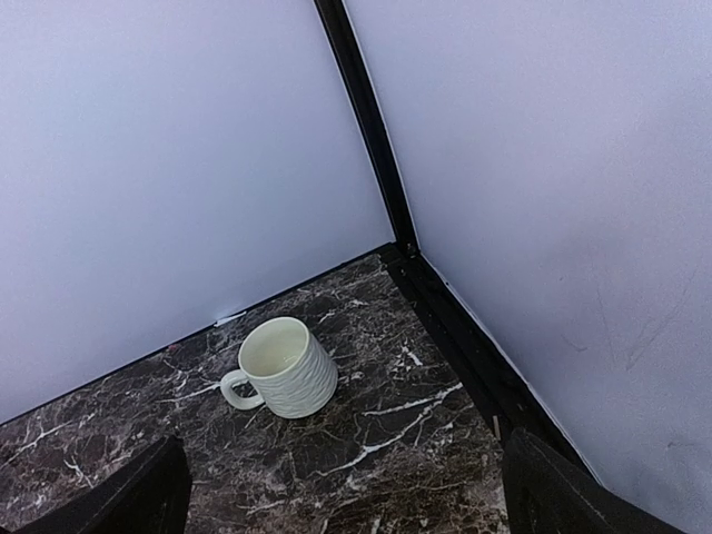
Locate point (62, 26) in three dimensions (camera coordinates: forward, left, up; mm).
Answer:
(342, 381, 326)

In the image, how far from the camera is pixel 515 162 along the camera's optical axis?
0.268m

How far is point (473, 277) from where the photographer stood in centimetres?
46.5

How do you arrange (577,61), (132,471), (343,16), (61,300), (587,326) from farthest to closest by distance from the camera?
1. (61,300)
2. (343,16)
3. (587,326)
4. (577,61)
5. (132,471)

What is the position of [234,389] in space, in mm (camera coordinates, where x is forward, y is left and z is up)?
(438, 137, -149)

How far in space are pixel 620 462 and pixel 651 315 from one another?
16.8 cm

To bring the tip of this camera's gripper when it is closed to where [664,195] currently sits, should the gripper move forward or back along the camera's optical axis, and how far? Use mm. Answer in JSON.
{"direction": "forward", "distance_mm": 46}

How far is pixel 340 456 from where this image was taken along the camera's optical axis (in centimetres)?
38.0

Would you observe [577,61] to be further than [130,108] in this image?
No

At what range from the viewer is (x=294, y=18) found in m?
0.441

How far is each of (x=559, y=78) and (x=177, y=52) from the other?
18.14 inches

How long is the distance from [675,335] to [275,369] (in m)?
0.411

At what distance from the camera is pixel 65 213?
47.8cm

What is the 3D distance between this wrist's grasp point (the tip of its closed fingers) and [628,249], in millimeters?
198

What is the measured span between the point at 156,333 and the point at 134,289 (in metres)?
0.100

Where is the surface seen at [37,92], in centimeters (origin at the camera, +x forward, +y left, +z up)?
(37.5, 43.5, 24.7)

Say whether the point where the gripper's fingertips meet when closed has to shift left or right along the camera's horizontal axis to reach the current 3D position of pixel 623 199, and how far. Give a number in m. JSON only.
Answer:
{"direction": "right", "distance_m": 0.154}

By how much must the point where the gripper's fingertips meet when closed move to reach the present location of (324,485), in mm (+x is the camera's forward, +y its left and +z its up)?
(265, 23, -178)

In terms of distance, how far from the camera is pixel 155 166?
0.493 meters

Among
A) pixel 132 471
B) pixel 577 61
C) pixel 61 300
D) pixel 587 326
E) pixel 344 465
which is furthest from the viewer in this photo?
pixel 61 300

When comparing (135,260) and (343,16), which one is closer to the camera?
(343,16)

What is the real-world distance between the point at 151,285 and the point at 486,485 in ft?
1.862

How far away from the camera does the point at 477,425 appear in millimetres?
356

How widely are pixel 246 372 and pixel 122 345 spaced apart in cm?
38.5

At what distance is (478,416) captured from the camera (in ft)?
1.192

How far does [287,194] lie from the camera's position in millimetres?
577

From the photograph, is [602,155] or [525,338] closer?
[602,155]
